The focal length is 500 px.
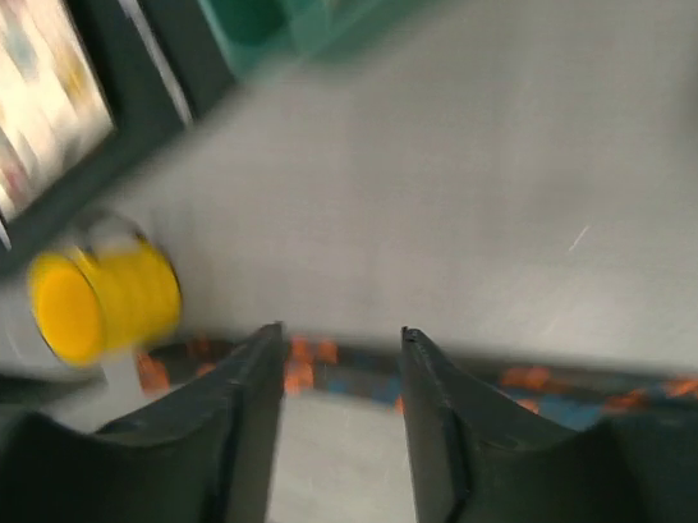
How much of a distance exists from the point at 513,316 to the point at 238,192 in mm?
233

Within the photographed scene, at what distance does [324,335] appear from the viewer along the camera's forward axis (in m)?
0.389

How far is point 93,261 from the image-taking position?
0.399m

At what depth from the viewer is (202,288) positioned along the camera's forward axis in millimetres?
441

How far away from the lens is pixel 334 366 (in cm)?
38.0

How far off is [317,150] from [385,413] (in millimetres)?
202

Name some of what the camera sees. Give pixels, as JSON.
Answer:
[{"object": "tie", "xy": [541, 385]}]

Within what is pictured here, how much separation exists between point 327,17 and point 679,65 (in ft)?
0.612

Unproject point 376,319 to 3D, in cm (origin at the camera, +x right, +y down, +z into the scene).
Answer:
(2.0, 4.2, 36.6)

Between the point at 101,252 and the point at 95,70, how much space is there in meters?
0.170

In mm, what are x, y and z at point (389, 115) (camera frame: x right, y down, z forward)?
(27, -98, 341)

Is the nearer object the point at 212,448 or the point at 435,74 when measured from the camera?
the point at 212,448

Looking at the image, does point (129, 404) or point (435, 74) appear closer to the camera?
point (435, 74)

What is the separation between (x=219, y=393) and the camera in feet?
0.291

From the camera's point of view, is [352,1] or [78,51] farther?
[78,51]

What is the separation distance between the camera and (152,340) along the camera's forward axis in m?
0.446

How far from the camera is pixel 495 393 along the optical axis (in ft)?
0.296

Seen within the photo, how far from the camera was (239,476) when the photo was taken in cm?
8.1
